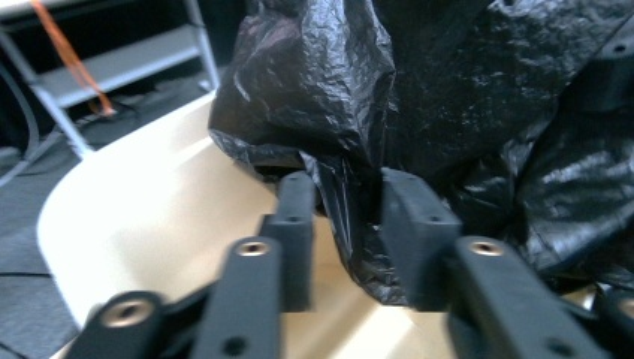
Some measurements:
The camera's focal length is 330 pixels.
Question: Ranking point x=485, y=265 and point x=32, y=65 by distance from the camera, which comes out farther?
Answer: point x=32, y=65

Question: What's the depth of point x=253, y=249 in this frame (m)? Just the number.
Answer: 0.070

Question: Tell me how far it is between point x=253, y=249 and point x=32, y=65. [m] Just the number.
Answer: 1.849

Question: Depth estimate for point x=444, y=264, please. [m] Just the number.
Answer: 0.073

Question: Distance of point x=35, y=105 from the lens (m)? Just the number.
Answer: 1.451

